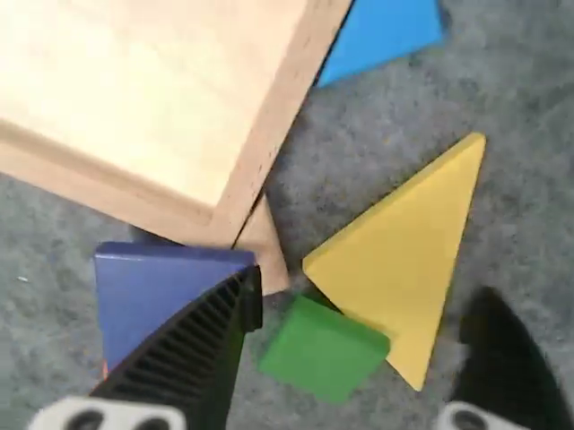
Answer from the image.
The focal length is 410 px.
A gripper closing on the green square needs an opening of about 3.7 cm.
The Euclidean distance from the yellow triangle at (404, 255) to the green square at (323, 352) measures 4.4 cm.
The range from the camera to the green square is 14.1 cm.
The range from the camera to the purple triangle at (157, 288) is 12.4 cm.
